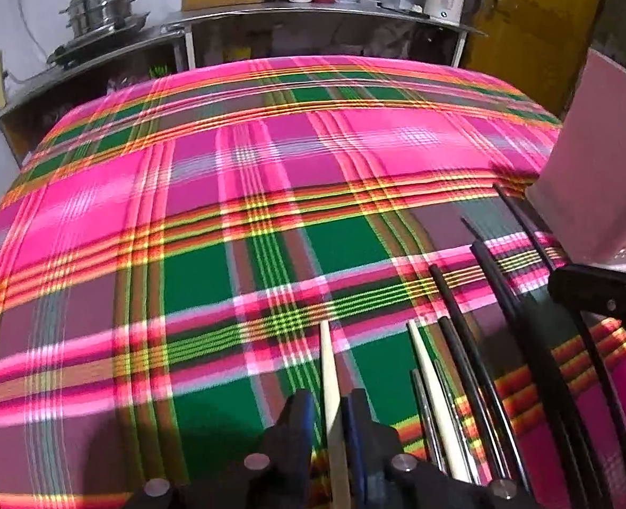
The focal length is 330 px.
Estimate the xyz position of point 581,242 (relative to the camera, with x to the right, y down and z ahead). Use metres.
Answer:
(0.189, -0.019, 0.175)

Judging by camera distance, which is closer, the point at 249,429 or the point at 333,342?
the point at 249,429

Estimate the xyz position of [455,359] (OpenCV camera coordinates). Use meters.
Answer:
(0.065, 0.046, 0.132)

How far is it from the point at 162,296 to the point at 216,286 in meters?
0.029

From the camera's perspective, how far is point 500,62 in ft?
3.907

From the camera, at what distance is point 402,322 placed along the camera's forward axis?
144 mm

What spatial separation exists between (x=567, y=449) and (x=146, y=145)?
0.360 meters

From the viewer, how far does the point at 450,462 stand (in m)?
0.102

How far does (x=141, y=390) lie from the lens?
0.118m

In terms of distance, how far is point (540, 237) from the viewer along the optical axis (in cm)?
18.9

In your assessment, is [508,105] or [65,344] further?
[508,105]

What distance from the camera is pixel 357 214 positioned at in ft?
0.621

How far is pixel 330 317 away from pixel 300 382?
33 mm

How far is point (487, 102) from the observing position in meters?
0.367

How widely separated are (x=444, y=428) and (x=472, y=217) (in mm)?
138

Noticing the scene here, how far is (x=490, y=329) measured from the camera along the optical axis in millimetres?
142

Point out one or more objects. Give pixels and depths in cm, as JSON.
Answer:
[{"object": "plaid cloth", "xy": [179, 241], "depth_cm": 17.3}, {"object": "pale chopstick", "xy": [327, 369], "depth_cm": 12.3}]

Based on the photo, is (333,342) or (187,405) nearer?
(187,405)
